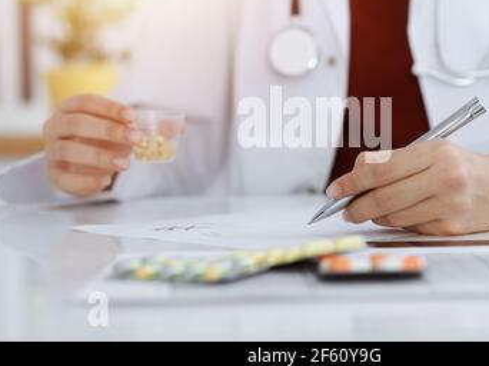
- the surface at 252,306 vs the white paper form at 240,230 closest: the surface at 252,306
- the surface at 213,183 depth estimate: 1397 millimetres
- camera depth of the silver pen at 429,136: 960 millimetres
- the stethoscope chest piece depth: 1270 millimetres
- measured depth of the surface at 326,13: 1286 millimetres
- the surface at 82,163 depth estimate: 1137 millimetres
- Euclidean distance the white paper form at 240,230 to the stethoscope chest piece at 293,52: 334 millimetres
